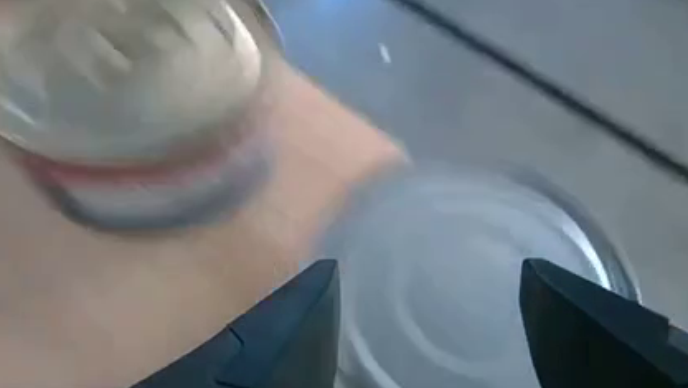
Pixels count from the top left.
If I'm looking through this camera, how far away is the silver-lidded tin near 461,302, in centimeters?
approx. 13.1 cm

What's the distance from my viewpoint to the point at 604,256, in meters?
approx. 0.140 m

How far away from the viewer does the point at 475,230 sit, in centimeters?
approx. 14.1 cm

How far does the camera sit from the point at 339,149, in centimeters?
approx. 19.5 cm

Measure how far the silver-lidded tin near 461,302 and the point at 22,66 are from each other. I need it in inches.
approx. 5.6 in

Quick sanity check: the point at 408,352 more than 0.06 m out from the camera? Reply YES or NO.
YES

